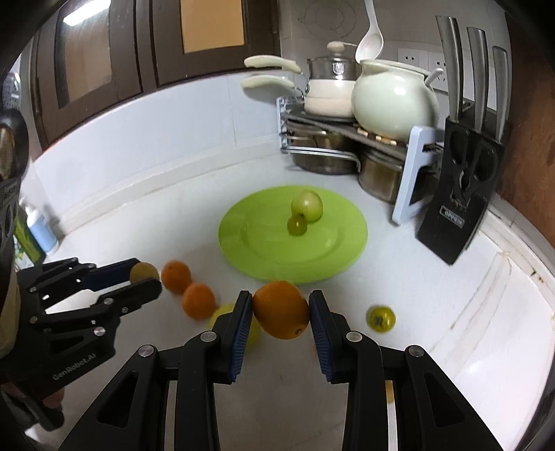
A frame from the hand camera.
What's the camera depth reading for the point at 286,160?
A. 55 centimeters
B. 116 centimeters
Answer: A.
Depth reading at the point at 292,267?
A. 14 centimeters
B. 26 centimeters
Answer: B.
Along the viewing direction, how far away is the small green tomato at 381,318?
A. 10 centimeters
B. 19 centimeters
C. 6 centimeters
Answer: B.
